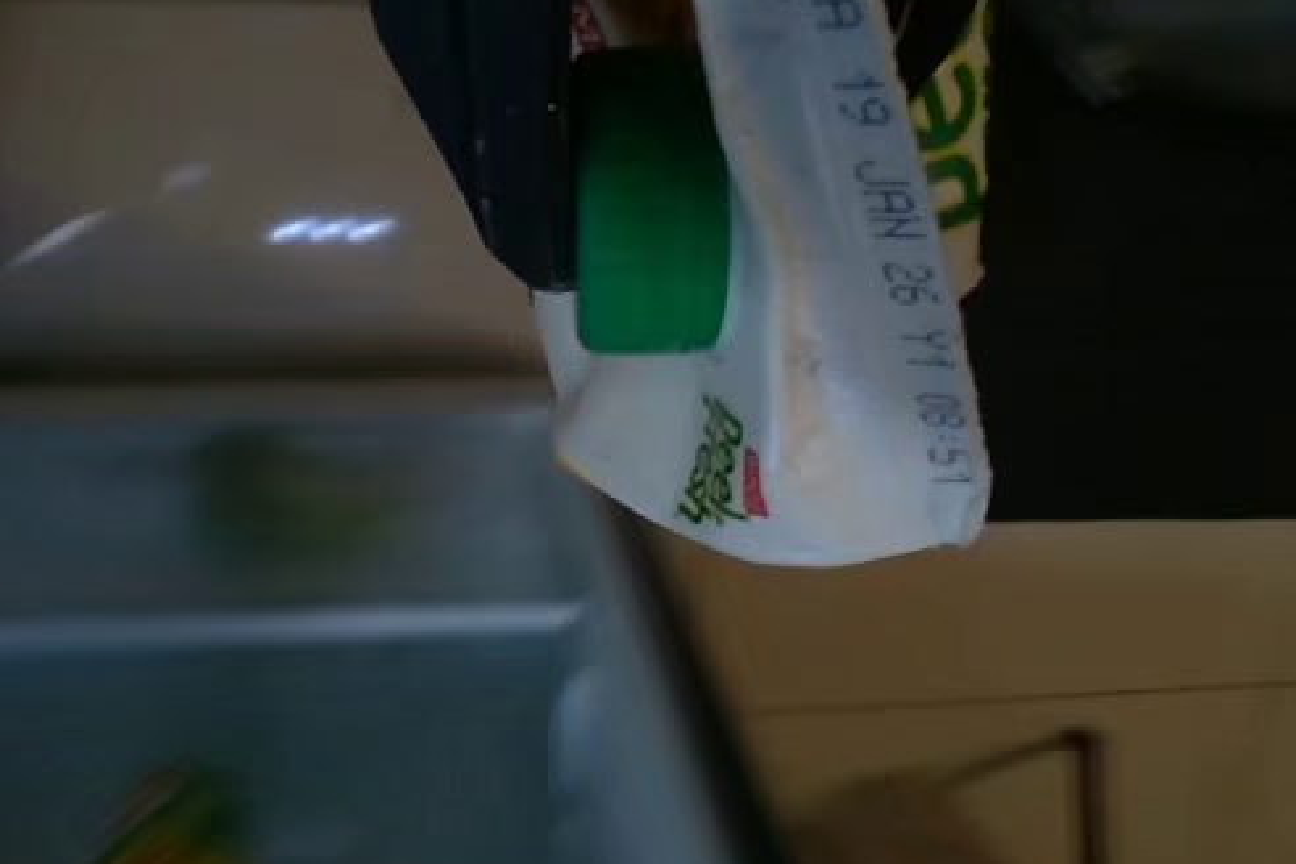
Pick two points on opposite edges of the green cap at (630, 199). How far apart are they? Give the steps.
Actual size ≈ 1.1 cm
Edges: (576, 201), (729, 198)
Size in the image = √((729 - 576)² + (201 - 198)²) = 153 px
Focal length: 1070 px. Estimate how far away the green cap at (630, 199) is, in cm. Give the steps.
Depth = focal length × actual size / size in the image = 1070 × 1.1 / 153 = 7.7 cm
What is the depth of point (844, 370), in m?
0.077
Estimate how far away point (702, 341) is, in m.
0.081
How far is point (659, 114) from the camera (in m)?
0.078
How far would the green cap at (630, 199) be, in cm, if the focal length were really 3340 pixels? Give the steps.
Depth = focal length × actual size / size in the image = 3340 × 1.1 / 153 = 24.0 cm
